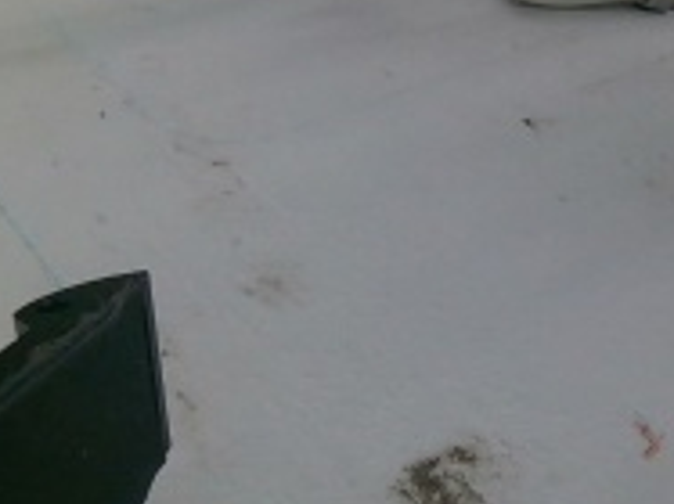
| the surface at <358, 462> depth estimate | 183 mm |
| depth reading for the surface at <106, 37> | 305 mm |
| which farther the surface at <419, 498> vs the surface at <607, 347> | the surface at <607, 347> |
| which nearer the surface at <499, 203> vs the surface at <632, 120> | the surface at <499, 203> |
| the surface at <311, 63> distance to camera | 306 mm |
